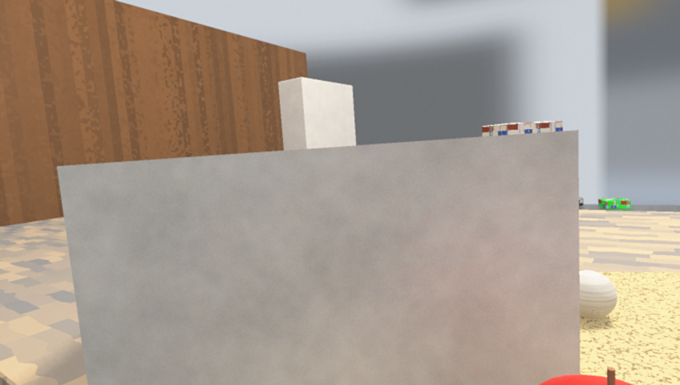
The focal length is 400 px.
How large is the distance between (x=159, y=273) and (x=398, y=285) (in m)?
0.141

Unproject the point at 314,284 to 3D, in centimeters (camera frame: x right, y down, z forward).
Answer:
(-1.5, 5.5, 23.9)

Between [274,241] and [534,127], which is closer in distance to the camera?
[274,241]

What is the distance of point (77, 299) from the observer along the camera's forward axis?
9.40 inches

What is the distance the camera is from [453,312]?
0.791ft

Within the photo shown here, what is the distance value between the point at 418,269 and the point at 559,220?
0.087 metres

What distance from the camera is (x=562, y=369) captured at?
24.5 centimetres

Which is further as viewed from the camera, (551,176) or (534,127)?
(534,127)

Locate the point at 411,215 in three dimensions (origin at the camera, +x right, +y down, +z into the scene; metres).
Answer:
(0.042, 0.013, 0.235)

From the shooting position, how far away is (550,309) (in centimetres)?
24.1

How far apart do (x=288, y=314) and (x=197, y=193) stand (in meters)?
0.089

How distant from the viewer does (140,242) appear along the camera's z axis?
0.773 ft

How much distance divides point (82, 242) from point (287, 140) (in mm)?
2007

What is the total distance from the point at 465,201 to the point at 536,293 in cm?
7.1

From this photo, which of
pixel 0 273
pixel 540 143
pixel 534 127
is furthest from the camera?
pixel 0 273

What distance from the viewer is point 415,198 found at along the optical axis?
234 millimetres

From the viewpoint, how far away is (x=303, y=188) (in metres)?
0.233

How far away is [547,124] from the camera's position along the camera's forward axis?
0.490 meters

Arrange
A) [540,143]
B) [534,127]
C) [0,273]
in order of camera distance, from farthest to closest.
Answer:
[0,273]
[534,127]
[540,143]

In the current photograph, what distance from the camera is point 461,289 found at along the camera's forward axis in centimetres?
24.0

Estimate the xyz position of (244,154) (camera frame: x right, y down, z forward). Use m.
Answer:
(-0.055, -0.022, 0.231)

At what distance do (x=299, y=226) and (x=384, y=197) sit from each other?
0.052 m
